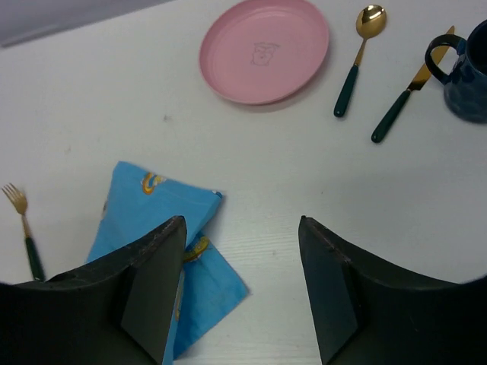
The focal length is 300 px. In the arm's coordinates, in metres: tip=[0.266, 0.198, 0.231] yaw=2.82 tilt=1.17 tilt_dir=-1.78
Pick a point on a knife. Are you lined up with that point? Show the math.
Knife: at (423, 75)
Where the gripper would land if lowered straight down: (294, 253)
Error right in the image ≈ 0.179 m
Error up in the image ≈ 0.220 m
Image right, in the arm's axes = (cos(yaw), sin(yaw)) = (cos(2.82), sin(2.82)) = (-0.949, 0.316)
Image up, in the arm's axes = (-sin(yaw), cos(yaw)) = (-0.316, -0.949)
Move = error right × image right + error up × image up = 0.179 × (-0.949, 0.316) + 0.220 × (-0.316, -0.949) = (-0.239, -0.152) m
Target = tip + move = (0.266, 0.198) + (-0.239, -0.152) = (0.027, 0.046) m
Length of the move = √((-0.239)² + (-0.152)²) = 0.283 m
Lined up (within 0.02 m)? 0.283 ≥ 0.02, so no
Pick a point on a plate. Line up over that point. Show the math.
Plate: at (264, 49)
Where the gripper would land if lowered straight down: (294, 253)
Error right in the image ≈ -0.030 m
Error up in the image ≈ 0.315 m
Image right, in the arm's axes = (cos(yaw), sin(yaw)) = (cos(2.82), sin(2.82)) = (-0.949, 0.316)
Image up, in the arm's axes = (-sin(yaw), cos(yaw)) = (-0.316, -0.949)
Move = error right × image right + error up × image up = -0.030 × (-0.949, 0.316) + 0.315 × (-0.316, -0.949) = (-0.071, -0.308) m
Target = tip + move = (0.266, 0.198) + (-0.071, -0.308) = (0.195, -0.110) m
Length of the move = √((-0.071)² + (-0.308)²) = 0.316 m
Already lined up (within 0.02 m)? 0.316 ≥ 0.02, so no
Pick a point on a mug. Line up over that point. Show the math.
Mug: at (466, 85)
Where the gripper would land if lowered straight down: (294, 253)
Error right in the image ≈ 0.198 m
Error up in the image ≈ 0.168 m
Image right, in the arm's axes = (cos(yaw), sin(yaw)) = (cos(2.82), sin(2.82)) = (-0.949, 0.316)
Image up, in the arm's axes = (-sin(yaw), cos(yaw)) = (-0.316, -0.949)
Move = error right × image right + error up × image up = 0.198 × (-0.949, 0.316) + 0.168 × (-0.316, -0.949) = (-0.241, -0.097) m
Target = tip + move = (0.266, 0.198) + (-0.241, -0.097) = (0.025, 0.101) m
Length of the move = √((-0.241)² + (-0.097)²) = 0.260 m
Already lined up (within 0.02 m)? 0.260 ≥ 0.02, so no
